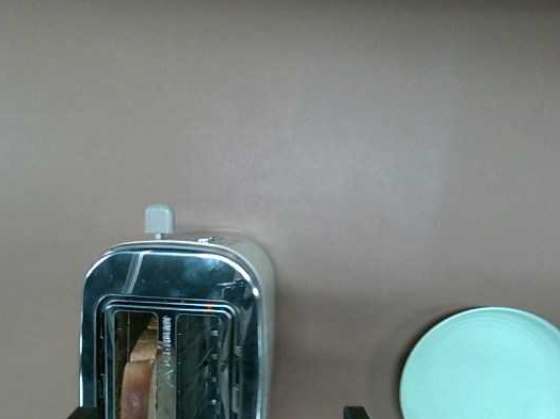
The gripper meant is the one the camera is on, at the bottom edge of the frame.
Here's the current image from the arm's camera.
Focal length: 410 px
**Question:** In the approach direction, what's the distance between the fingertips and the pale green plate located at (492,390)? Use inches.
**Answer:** 12.1 in

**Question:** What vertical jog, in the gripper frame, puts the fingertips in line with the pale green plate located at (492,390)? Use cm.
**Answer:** 12.1 cm down

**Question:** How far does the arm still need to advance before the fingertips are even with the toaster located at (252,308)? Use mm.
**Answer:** 159 mm

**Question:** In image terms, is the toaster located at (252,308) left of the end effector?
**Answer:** no

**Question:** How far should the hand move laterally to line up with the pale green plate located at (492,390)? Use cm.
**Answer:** 29.6 cm to the right

